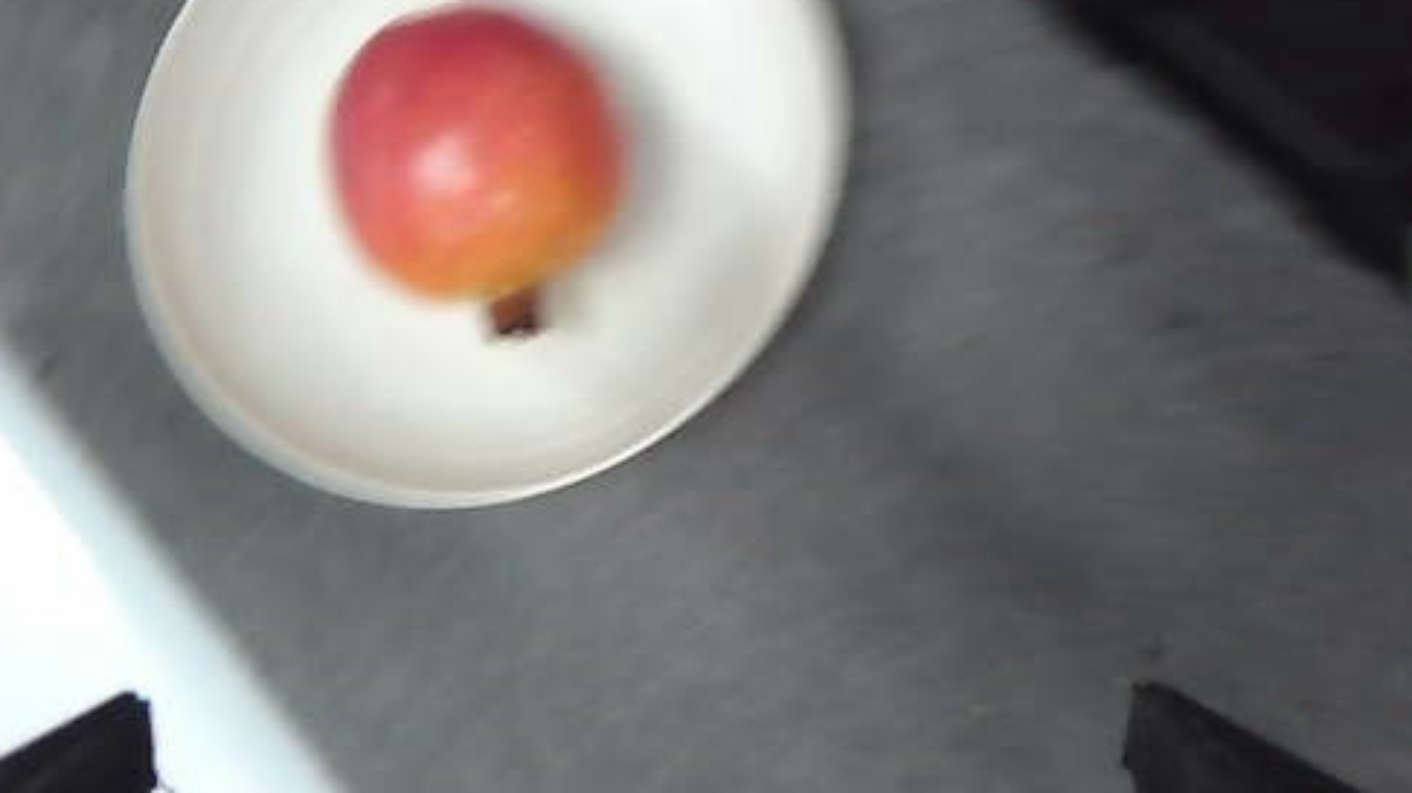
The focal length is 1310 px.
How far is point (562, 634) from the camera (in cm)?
36.7
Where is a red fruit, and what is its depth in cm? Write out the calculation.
Position in the image: (477, 143)
Edges: (341, 89), (609, 223)
Size in pixels = √((609 - 341)² + (223 - 89)²) = 300 px
Physical size ≈ 7.6 cm
Distance = focal length · physical size / size in pixels = 1310 · 7.6 / 300 = 33.2 cm
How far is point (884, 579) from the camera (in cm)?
35.8
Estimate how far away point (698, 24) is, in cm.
38.7
